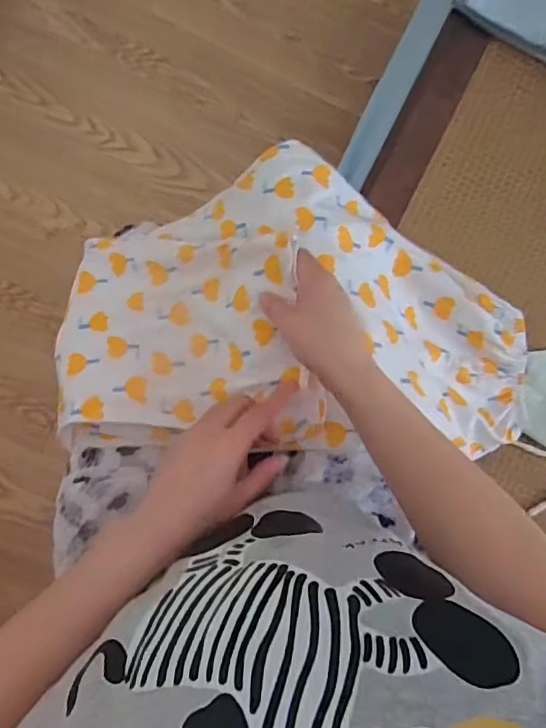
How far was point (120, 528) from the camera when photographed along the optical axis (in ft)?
1.318

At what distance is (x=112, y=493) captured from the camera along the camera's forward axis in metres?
0.490

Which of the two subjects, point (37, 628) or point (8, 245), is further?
point (8, 245)

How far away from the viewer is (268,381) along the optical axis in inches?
18.94

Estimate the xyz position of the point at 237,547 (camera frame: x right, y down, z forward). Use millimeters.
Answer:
(-23, 120, 353)

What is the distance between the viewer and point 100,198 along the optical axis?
999mm

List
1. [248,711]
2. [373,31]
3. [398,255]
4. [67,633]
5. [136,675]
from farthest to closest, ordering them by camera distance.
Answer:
1. [373,31]
2. [398,255]
3. [67,633]
4. [136,675]
5. [248,711]

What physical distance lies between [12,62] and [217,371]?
2.668ft

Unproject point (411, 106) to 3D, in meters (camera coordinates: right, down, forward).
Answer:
(0.151, -0.281, 0.591)

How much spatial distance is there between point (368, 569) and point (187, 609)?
0.105m

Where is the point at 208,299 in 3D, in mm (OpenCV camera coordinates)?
(-62, -62, 522)

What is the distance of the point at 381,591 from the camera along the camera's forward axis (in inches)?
10.91

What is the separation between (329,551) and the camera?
0.325 meters

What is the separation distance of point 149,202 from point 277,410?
2.179ft

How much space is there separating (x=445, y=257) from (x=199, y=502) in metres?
0.395

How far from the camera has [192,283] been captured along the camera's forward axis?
21.21 inches

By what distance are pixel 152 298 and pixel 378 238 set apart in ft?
0.758

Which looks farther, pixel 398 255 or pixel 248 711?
pixel 398 255

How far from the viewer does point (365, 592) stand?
279 mm

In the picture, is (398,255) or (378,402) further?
(398,255)

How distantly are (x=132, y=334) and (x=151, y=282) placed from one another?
0.056 metres

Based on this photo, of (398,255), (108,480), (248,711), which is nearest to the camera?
(248,711)

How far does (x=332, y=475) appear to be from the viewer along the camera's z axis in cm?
46.7
